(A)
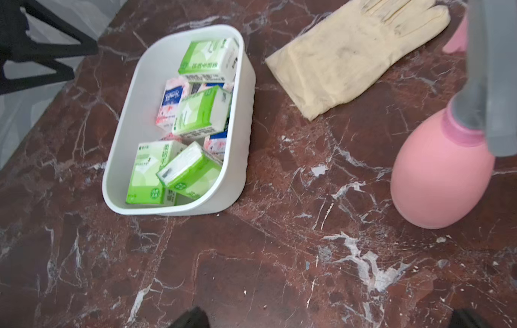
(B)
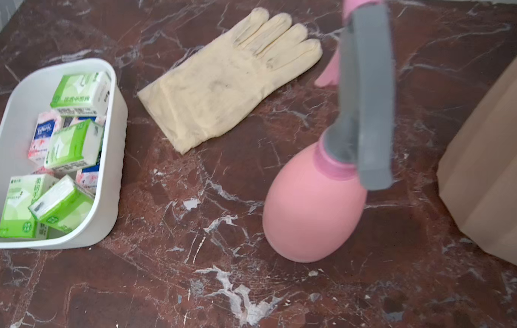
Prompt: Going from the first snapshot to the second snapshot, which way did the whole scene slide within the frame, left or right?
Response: Left

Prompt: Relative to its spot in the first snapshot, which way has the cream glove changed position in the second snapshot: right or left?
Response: Left

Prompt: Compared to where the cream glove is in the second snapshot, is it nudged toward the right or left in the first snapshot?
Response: Right

